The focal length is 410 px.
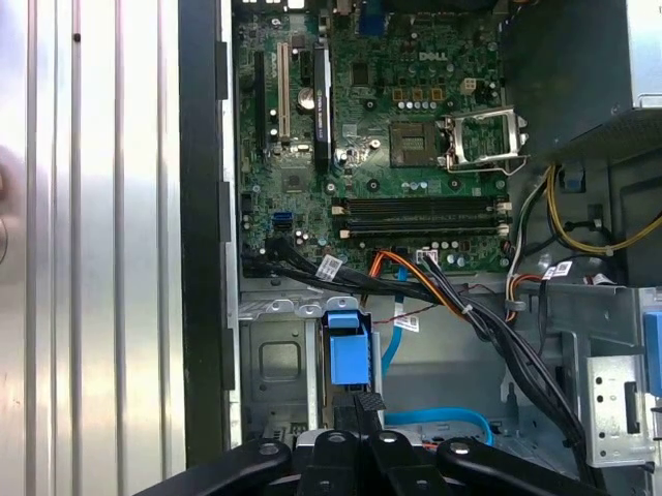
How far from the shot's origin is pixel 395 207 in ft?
1.198

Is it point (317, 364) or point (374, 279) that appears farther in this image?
point (374, 279)

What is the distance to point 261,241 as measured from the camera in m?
0.364

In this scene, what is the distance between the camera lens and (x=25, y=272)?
36.9 centimetres

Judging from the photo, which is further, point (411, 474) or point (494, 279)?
point (494, 279)

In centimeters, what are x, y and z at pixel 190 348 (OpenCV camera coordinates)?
(-6.9, 4.7, 20.3)

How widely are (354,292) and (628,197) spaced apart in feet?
0.899

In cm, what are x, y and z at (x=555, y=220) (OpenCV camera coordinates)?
(19.5, -2.9, 35.0)

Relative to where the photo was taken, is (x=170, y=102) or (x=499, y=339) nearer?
(x=499, y=339)

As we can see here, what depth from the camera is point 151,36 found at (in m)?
0.388

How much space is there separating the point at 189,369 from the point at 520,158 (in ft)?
1.033

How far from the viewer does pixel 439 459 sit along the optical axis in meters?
0.113

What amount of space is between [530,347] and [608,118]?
0.162 m

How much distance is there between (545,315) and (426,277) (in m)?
0.093

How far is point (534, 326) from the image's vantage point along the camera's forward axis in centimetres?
32.5

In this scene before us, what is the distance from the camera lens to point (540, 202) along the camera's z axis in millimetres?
383

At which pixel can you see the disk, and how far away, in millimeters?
[345,359], 224 millimeters

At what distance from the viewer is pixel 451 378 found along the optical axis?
385 millimetres
